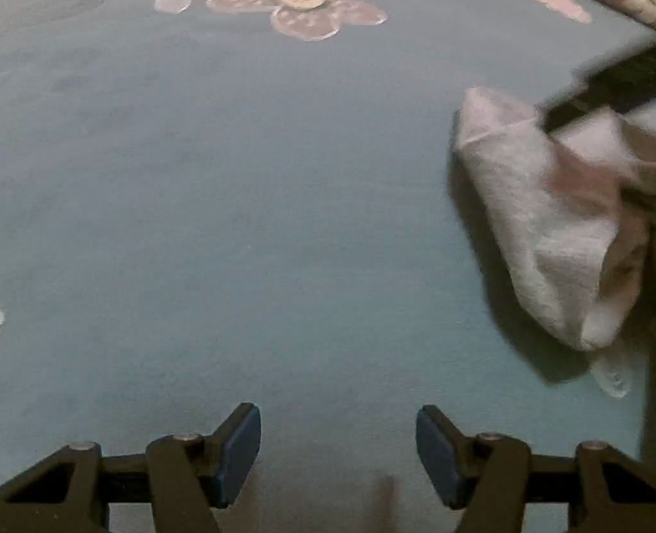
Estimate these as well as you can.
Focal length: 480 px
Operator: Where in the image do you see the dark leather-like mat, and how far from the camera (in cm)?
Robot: not in view
